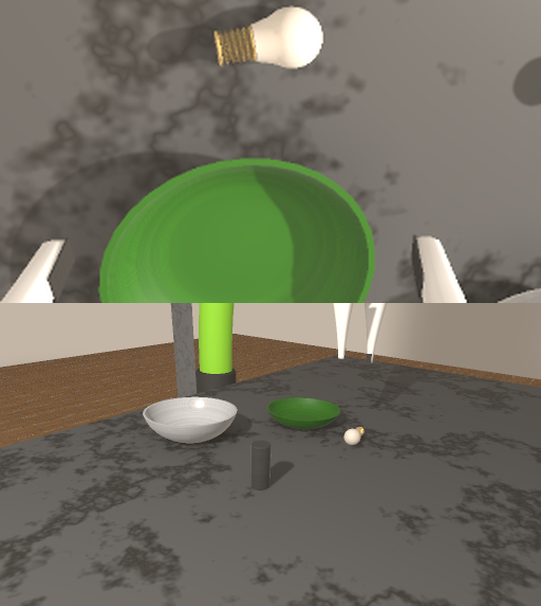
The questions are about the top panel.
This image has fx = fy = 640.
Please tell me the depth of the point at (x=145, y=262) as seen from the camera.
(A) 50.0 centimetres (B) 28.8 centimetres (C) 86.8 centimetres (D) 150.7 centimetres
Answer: B
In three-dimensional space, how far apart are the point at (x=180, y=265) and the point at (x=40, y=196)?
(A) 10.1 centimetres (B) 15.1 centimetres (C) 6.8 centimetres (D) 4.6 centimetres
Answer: C
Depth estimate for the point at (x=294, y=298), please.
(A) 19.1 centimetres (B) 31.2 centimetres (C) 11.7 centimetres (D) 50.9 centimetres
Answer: B
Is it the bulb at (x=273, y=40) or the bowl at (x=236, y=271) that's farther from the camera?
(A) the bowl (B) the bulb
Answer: A
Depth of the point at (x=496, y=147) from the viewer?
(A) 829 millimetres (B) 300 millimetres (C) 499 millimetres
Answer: B
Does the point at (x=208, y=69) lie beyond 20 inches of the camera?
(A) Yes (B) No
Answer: B
